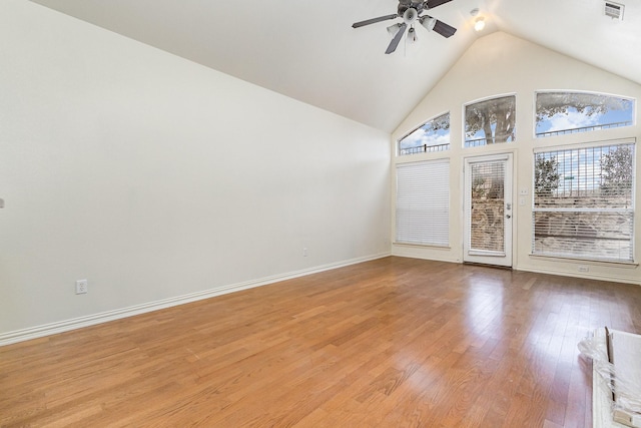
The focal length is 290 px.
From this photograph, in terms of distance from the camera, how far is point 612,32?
3154 millimetres

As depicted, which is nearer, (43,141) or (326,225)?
(43,141)

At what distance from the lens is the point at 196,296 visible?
11.3 feet

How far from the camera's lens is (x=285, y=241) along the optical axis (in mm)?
4457

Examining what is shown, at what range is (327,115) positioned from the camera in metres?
5.12

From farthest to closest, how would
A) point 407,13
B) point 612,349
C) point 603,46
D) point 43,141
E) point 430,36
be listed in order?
point 430,36, point 603,46, point 407,13, point 43,141, point 612,349

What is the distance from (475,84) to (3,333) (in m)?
7.09

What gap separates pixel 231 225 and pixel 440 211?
4.17 metres

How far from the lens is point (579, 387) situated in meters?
1.72

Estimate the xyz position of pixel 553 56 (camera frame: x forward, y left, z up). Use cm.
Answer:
(468, -374, 252)

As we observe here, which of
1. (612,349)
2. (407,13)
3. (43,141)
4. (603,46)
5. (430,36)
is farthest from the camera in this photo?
(430,36)

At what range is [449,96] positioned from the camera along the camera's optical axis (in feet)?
18.8

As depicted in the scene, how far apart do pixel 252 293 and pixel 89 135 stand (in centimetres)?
239

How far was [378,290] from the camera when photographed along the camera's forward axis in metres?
3.79

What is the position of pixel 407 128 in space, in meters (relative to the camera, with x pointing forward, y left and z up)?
(6.33, -1.88, 1.85)

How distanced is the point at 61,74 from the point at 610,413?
4521 millimetres

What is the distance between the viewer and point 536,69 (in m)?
4.83

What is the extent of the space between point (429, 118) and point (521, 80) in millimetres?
1605

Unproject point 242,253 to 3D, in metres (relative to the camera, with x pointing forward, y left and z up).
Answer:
(3.91, 1.04, -0.52)

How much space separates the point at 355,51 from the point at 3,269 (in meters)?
4.47

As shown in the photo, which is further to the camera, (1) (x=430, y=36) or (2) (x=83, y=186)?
(1) (x=430, y=36)

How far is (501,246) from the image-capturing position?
5.23 m

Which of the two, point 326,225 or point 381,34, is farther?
point 326,225
